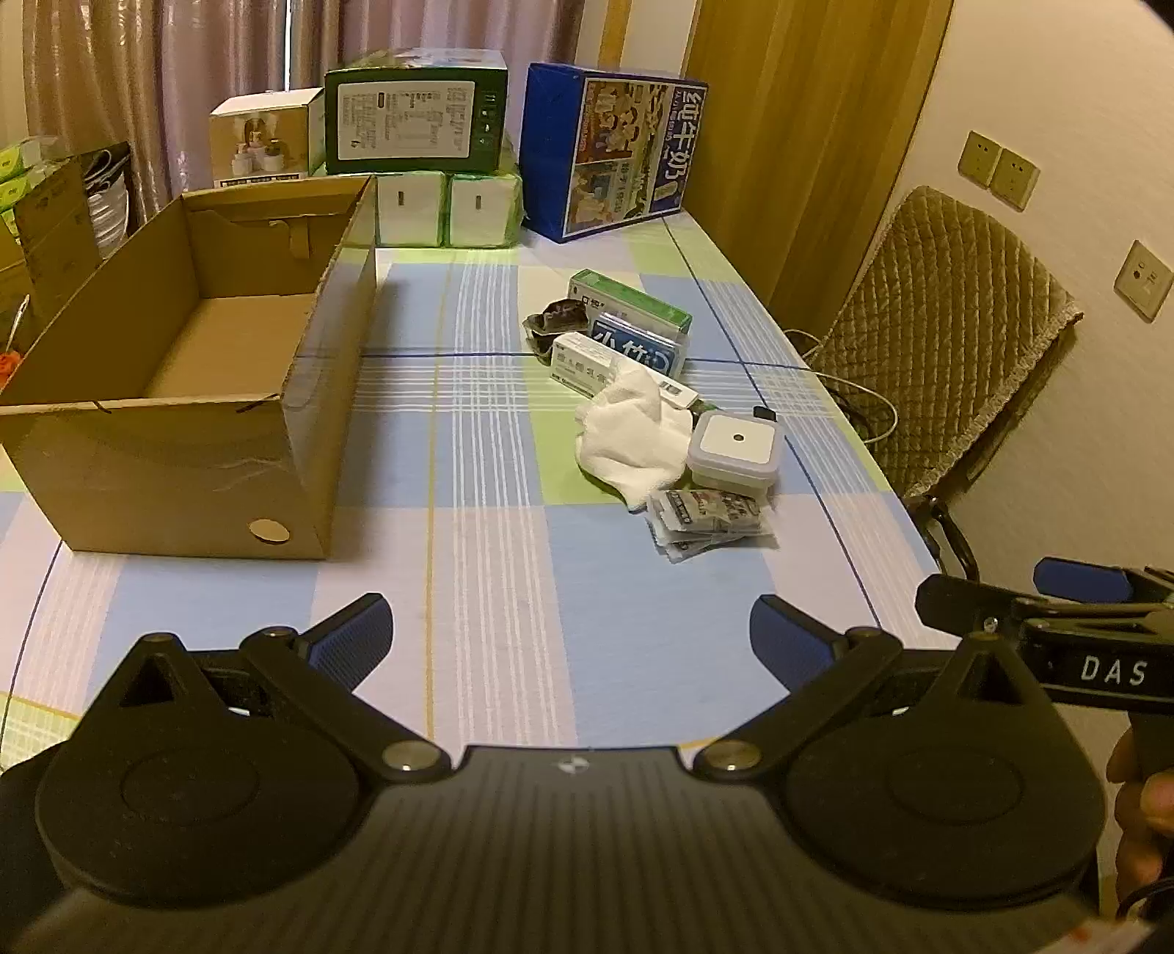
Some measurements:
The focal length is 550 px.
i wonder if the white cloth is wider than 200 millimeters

No

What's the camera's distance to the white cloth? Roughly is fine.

The depth is 377 millimeters.

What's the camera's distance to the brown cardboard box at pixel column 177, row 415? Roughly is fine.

Approximately 211 millimeters.

